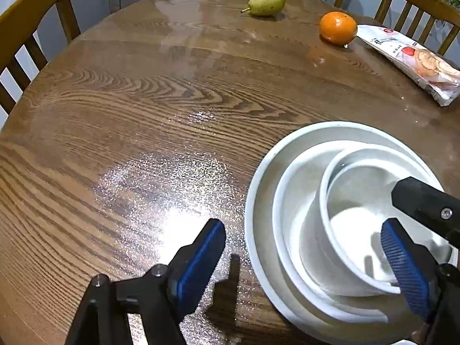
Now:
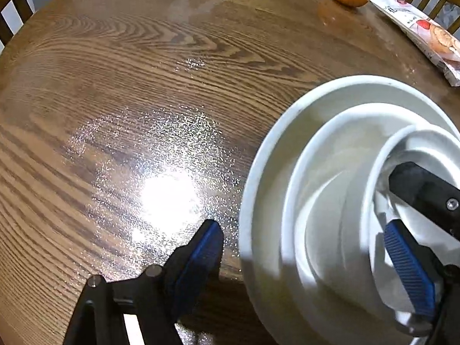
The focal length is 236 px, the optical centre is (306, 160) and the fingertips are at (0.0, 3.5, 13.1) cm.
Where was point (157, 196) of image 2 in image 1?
[183, 226]
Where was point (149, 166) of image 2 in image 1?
[175, 203]
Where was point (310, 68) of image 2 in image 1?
[302, 111]
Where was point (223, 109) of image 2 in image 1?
[231, 154]
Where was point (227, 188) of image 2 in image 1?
[239, 218]
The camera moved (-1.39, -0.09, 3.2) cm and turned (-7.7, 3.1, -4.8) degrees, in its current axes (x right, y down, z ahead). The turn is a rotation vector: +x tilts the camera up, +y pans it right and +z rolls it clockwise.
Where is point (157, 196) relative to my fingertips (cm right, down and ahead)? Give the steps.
Match in image 1: (183, 226)
Lens distortion: too large to triangulate
Depth by eye ≈ 11.1 cm
Right of the camera ≈ -8.3 cm
Down from the camera ≈ 2.0 cm
Offset = (right, down, depth) - fingertips = (-8.3, 2.0, 11.1) - (0.0, 3.5, 13.1) = (-8.3, -1.5, -2.0) cm
Between the fingers? no
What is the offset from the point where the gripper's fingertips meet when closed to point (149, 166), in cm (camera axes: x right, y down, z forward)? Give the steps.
Match in image 1: (175, 203)
Lens distortion: too large to triangulate
Depth by eye ≈ 11.5 cm
Right of the camera ≈ -9.1 cm
Down from the camera ≈ 0.4 cm
Offset = (right, down, depth) - fingertips = (-9.1, 0.4, 11.5) - (0.0, 3.5, 13.1) = (-9.1, -3.1, -1.6) cm
Between the fingers? no
